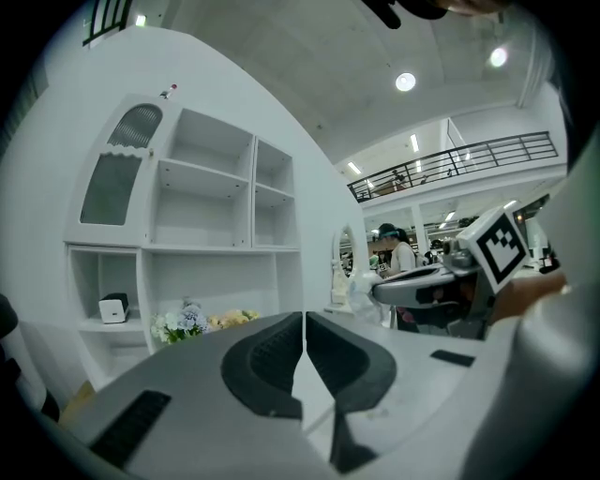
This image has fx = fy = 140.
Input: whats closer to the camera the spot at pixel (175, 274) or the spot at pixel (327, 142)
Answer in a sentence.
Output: The spot at pixel (175, 274) is closer.
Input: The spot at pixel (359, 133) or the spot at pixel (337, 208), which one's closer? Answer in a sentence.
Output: It's the spot at pixel (337, 208).
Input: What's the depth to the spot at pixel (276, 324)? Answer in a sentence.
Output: It's roughly 0.3 ft from the lens.
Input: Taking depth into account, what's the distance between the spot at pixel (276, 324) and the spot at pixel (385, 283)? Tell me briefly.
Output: Around 0.5 ft.
